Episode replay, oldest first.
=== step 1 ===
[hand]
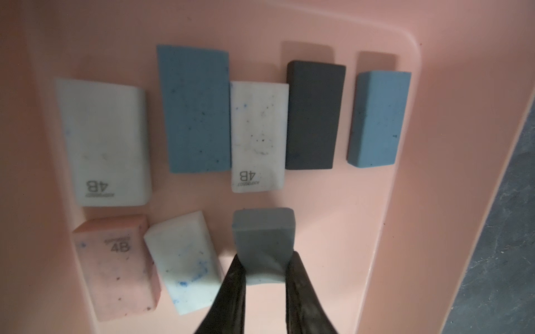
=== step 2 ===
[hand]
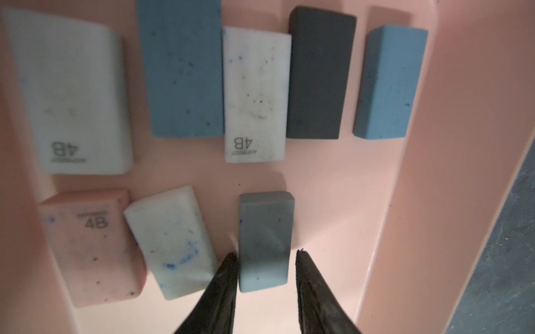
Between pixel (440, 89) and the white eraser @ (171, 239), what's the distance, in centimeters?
Roughly 13.3 cm.

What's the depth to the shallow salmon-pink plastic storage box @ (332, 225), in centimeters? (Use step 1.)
10.8 cm.

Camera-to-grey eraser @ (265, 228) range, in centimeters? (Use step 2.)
That's 7.9 cm.

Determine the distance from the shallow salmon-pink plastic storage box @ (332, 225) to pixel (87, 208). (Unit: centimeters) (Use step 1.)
11.8 cm or so.

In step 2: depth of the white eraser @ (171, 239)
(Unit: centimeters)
Estimated at 7.6 cm.

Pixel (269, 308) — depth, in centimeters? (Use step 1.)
Pixel (269, 308) sits about 11.3 cm away.

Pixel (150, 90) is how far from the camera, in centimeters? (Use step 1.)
About 7.1 cm from the camera.

